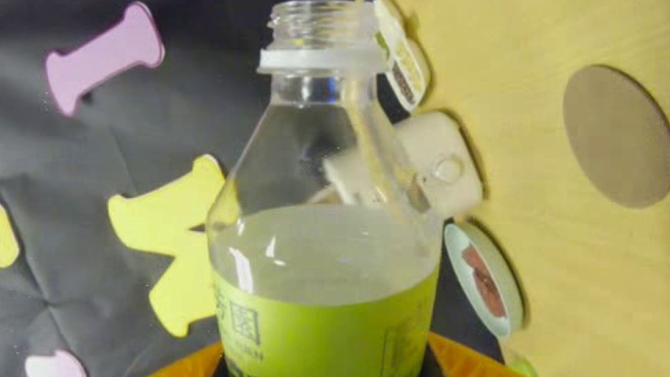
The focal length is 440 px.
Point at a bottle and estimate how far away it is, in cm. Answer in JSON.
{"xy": [318, 227], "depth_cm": 9.5}
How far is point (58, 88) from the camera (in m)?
0.830
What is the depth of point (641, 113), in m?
0.193
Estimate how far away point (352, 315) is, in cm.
9.1
